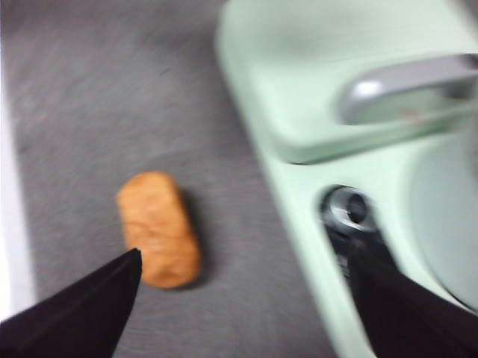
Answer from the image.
Prompt: How far left or right of the fingertips is the potato? Tell me briefly.
Response: 0.068 m to the left, approximately.

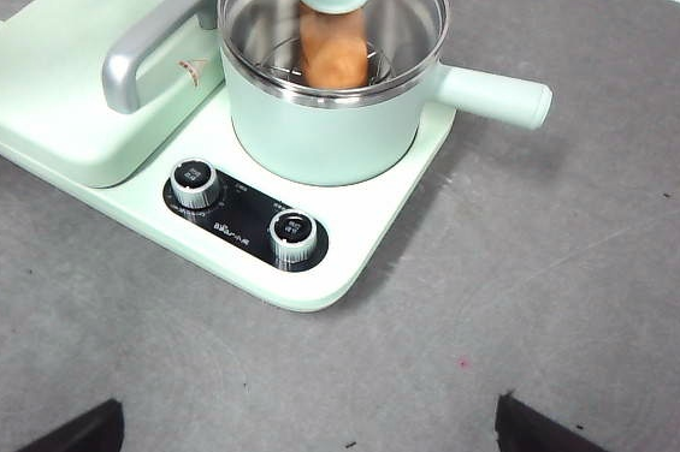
Prompt: How far left or right of the fingertips is the orange-brown potato at pixel 333,53? Tell me briefly.
Response: 0.017 m to the right, approximately.

